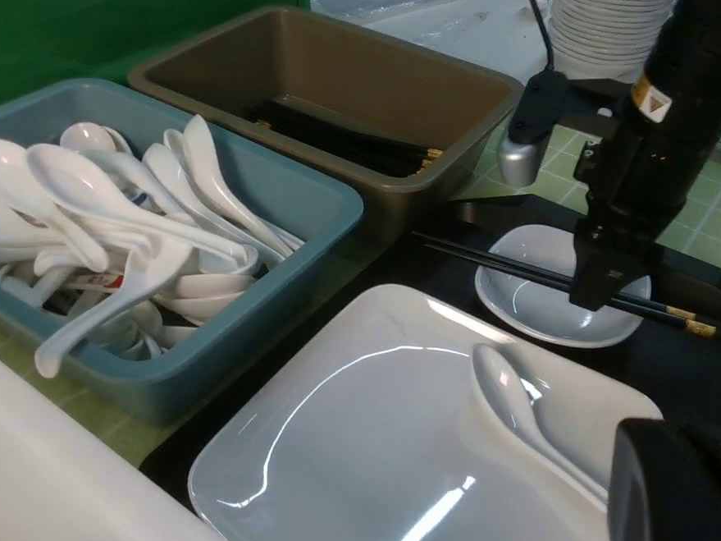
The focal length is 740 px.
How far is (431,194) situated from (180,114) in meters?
0.22

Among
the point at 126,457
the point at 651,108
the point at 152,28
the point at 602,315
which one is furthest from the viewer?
the point at 152,28

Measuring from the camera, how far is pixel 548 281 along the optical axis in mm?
565

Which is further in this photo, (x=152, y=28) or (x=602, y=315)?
(x=152, y=28)

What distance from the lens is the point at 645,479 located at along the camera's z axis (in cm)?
9.1

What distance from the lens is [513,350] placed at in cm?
53.5

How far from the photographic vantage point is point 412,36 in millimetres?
990

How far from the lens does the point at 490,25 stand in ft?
3.39

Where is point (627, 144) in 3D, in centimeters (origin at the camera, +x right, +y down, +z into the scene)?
(15.5, -7.3, 42.5)

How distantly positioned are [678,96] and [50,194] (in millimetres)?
403

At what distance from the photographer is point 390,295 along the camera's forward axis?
22.31 inches

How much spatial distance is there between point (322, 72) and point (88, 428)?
0.48m

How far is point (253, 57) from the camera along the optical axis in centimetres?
80.6

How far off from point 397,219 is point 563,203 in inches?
7.60

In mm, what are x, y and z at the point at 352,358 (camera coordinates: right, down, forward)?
(-6, 63, 530)

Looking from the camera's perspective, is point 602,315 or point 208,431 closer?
point 208,431

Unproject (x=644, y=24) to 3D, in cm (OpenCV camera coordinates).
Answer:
(33.3, -28.9, 86.2)

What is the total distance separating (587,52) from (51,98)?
610 millimetres

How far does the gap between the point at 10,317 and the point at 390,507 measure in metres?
0.25

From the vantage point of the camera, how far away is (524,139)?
0.44 metres

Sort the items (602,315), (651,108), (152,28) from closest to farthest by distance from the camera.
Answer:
(651,108), (602,315), (152,28)

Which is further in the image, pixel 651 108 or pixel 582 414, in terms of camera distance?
pixel 582 414

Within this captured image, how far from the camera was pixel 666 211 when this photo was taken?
0.44 meters
